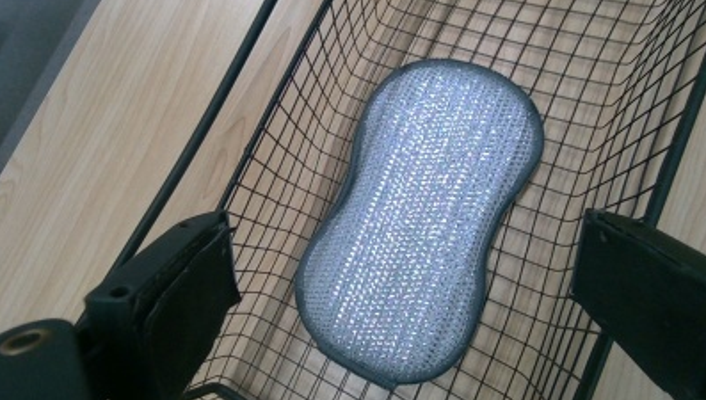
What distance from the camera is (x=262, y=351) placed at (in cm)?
22.5

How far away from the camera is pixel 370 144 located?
0.690ft

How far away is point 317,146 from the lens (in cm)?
24.5

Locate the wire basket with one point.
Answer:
(687, 107)

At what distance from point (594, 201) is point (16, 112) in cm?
151.6

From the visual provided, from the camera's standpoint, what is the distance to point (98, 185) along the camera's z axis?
0.283 m

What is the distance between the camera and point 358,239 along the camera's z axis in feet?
0.654

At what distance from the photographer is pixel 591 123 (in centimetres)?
20.5

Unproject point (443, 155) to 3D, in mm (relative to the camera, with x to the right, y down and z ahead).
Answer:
(47, -23, 199)

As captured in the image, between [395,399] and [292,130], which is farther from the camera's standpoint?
[292,130]

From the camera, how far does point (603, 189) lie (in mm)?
195

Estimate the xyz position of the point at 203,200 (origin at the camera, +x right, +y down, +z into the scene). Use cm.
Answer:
(-10.0, 0.0, 25.9)

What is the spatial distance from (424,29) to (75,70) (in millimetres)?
277

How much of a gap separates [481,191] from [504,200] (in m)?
0.012

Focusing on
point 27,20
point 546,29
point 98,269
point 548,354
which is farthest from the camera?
point 27,20

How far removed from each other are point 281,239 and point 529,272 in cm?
14.1

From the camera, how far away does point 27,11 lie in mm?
1254

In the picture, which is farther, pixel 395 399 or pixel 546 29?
pixel 546 29
